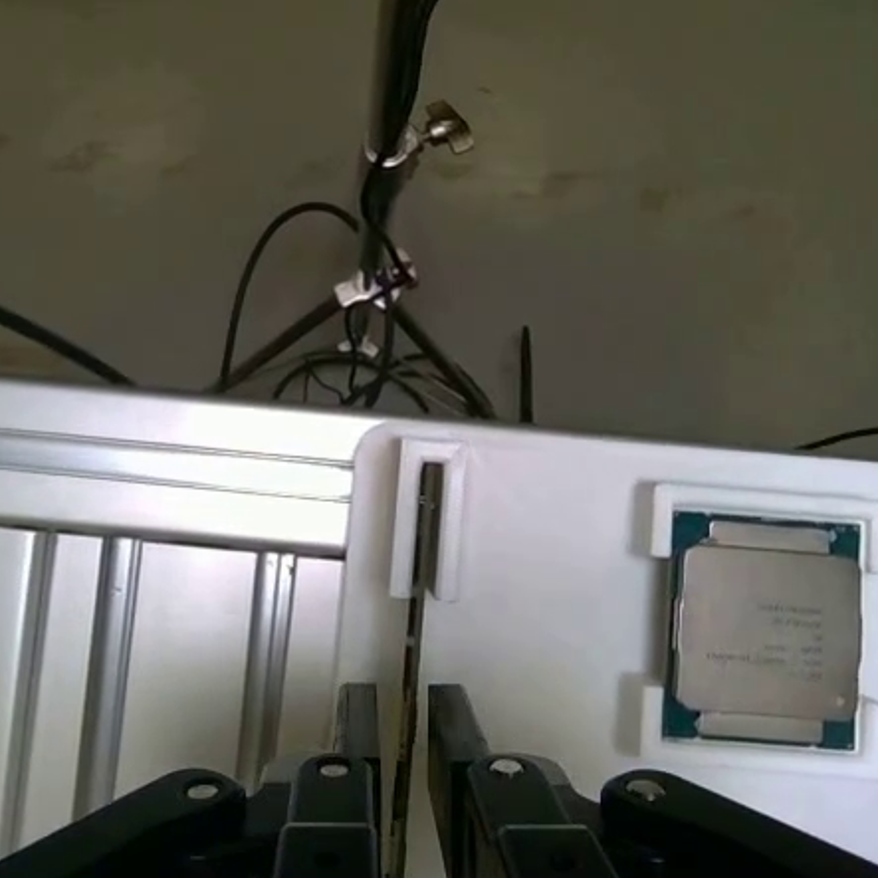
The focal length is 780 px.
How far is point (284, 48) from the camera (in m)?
1.129
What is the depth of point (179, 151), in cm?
110.6
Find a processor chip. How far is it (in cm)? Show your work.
Position in the image: (766, 617)
Endpoints: (757, 740), (773, 521)
Size in pixels = √((773 − 757)² + (740 − 521)²) = 220 px
Actual size ≈ 5.1 cm
Distance from the camera = focal length × actual size ÷ size in pixels = 780 × 5.1 ÷ 220 = 18.1 cm
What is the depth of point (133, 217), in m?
1.092
